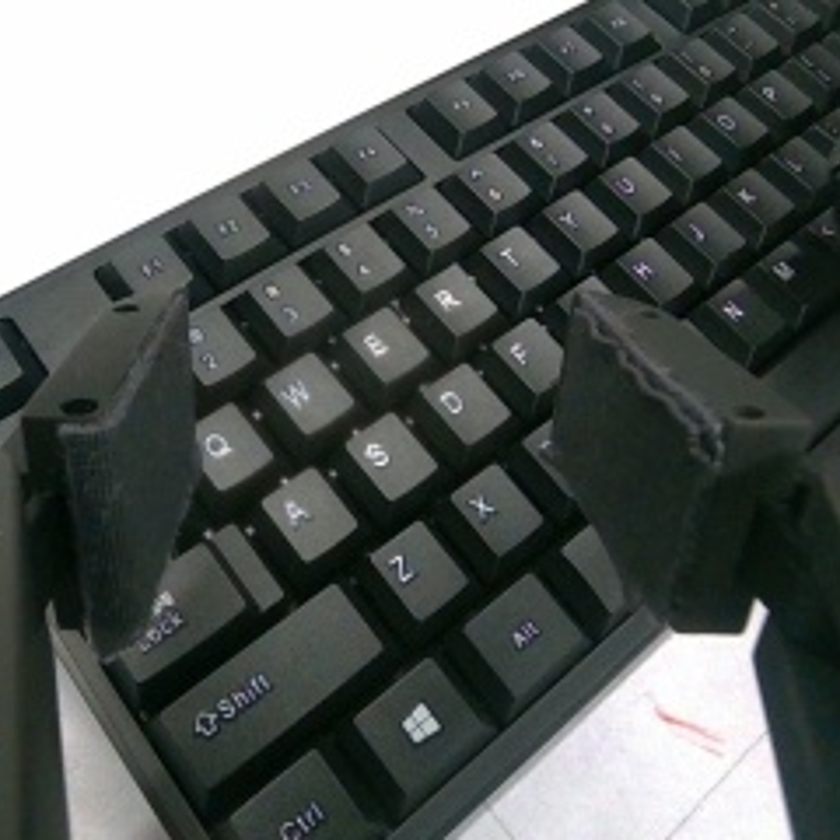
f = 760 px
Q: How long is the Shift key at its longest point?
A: ~3.8 centimetres.
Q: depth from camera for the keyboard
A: ~13.0 centimetres.
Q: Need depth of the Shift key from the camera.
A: ~11.9 centimetres.
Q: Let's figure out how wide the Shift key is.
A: ~1.7 centimetres.
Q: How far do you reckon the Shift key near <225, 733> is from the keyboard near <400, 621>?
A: ~3.4 centimetres.
